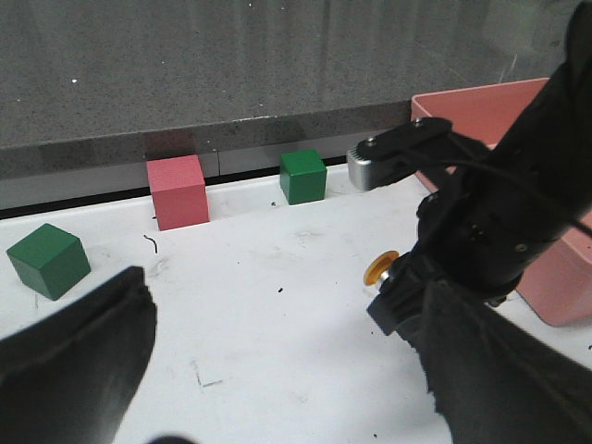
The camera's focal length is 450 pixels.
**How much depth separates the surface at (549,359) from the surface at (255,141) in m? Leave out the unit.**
0.508

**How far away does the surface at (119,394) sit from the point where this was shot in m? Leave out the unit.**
0.092

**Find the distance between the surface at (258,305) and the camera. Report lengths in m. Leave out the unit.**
0.462

